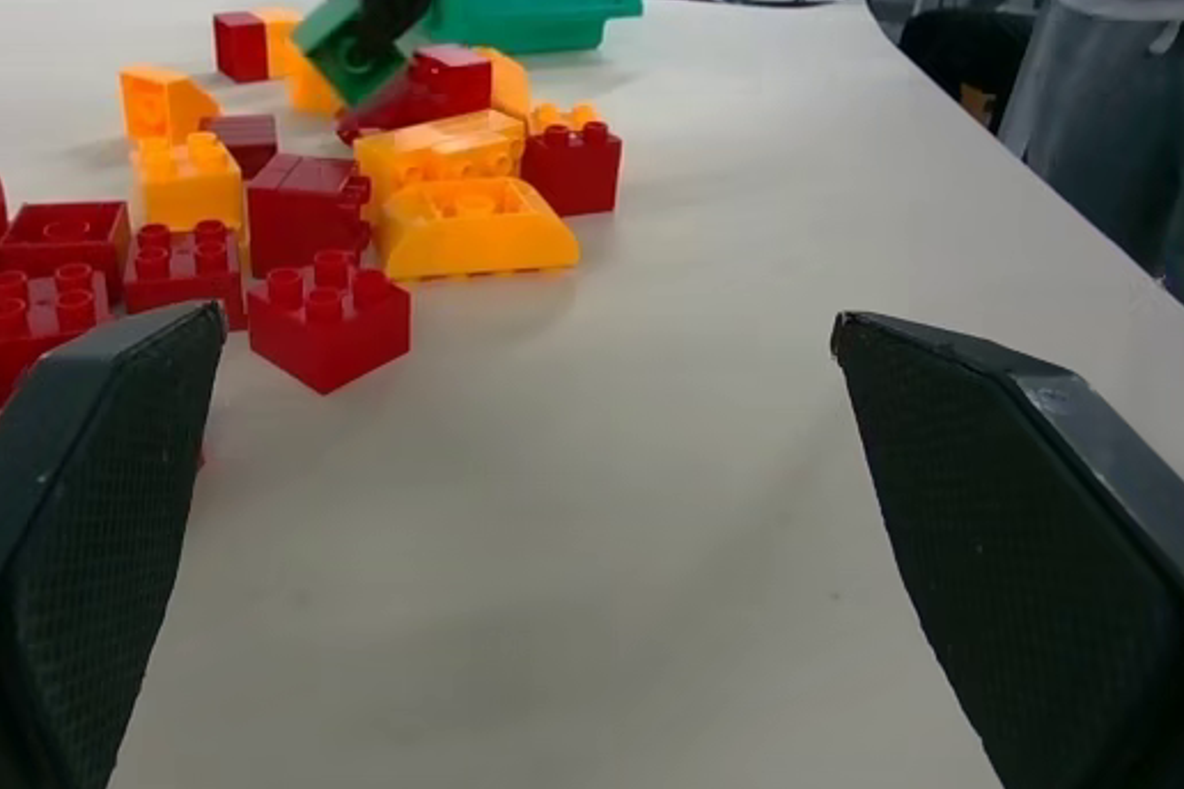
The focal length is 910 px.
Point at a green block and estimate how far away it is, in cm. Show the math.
Position in the image: (359, 72)
Endpoints: (315, 9), (382, 88)
Size in pixels = sqrt((382 - 315)**2 + (88 - 9)**2) = 104 px
Real size ~ 3.9 cm
Depth = focal length * real size / size in pixels = 910 * 3.9 / 104 = 34.1 cm
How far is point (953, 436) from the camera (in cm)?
8.0
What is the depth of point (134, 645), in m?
0.07
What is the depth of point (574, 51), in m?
0.58
